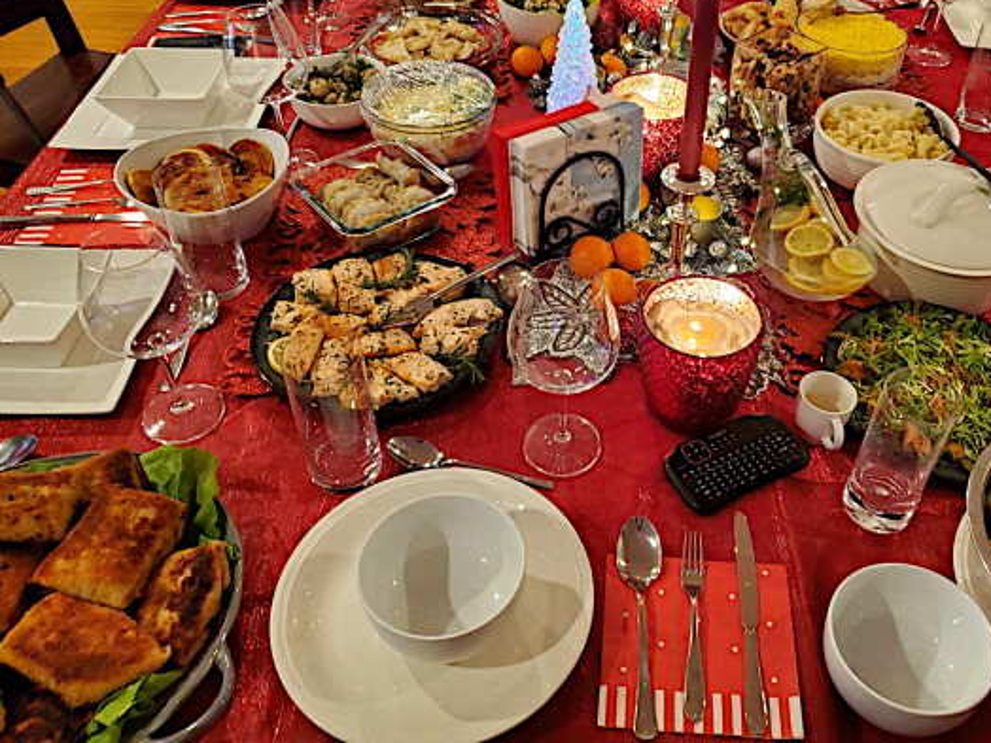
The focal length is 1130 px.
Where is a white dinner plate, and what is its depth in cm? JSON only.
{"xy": [127, 137], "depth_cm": 140.4}
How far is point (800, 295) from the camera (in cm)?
121.8
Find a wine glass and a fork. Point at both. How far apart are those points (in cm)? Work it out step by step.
Wine glass: at (564, 358), depth ≈ 104.0 cm
Fork: at (695, 649), depth ≈ 90.7 cm
Offset across the image ≈ 25.0 cm
Depth offset = 104.0 − 90.7 = 13.3 cm
Straight-line distance = √(offset across the image² + depth offset²) = √(25.0² + 13.3²) = 28.3 cm
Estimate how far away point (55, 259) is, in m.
1.185
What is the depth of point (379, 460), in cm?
104.0
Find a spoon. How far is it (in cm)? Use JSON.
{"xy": [638, 579], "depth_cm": 94.5}
